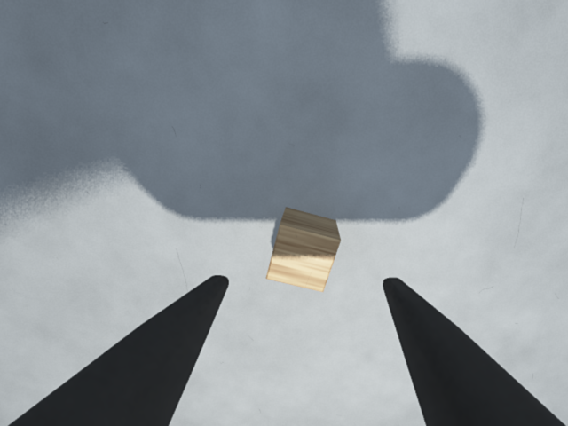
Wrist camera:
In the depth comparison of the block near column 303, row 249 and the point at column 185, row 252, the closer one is the block near column 303, row 249.
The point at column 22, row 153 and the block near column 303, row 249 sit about 16.6 cm from each other.
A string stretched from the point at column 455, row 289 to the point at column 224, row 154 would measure 17.2 cm.
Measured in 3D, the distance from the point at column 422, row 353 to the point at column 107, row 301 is 20.2 cm.
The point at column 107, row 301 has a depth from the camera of 19.4 cm.
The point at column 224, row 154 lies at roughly 15.4 cm from the camera.
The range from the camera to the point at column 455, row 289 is 16.4 cm.
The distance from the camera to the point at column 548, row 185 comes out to 13.7 cm.
